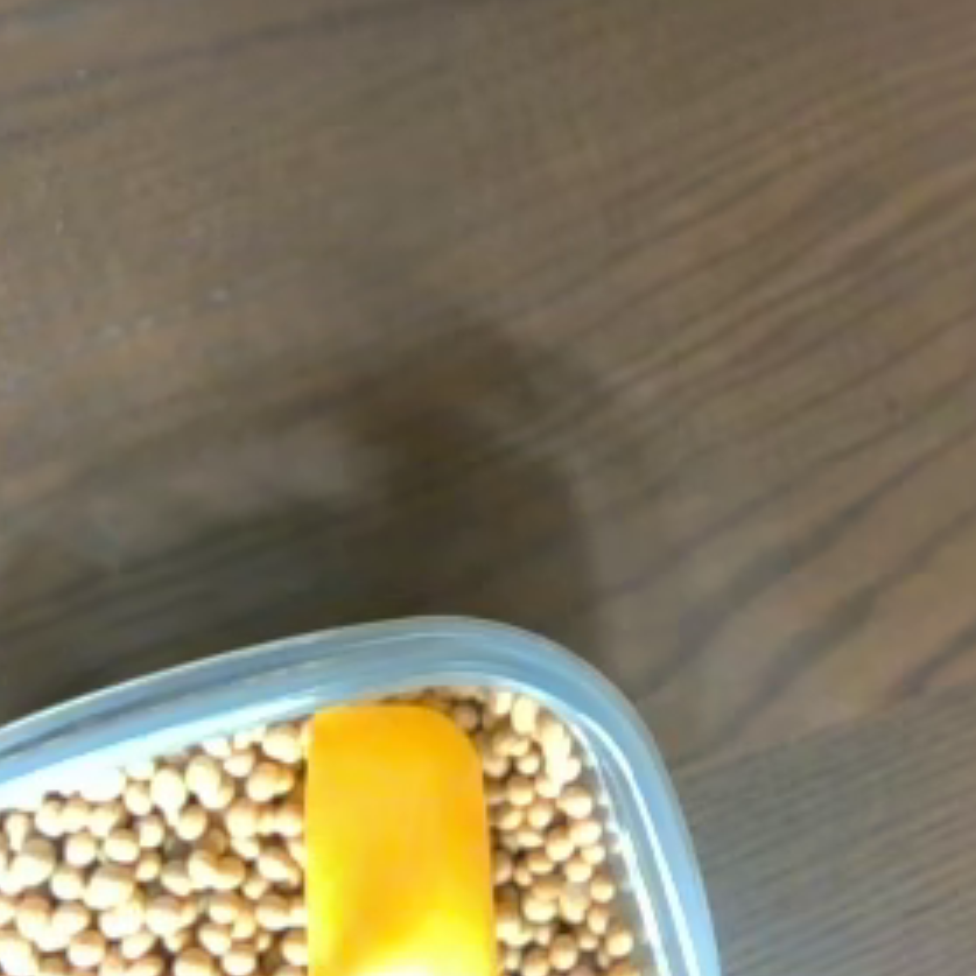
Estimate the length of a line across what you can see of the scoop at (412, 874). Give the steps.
Physical size ≈ 3.2 cm
Endpoints: (304, 878), (493, 872)
Size in the image = √((493 − 304)² + (878 − 872)²) = 189 px
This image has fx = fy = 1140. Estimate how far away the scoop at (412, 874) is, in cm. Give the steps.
Depth = focal length × physical size / size in the image = 1140 × 3.2 / 189 = 19.3 cm
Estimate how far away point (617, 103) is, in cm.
27.0
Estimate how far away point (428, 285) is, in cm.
26.9
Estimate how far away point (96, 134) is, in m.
0.261
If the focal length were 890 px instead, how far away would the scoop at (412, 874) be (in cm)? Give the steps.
Depth = focal length × physical size / size in the image = 890 × 3.2 / 189 = 15.1 cm
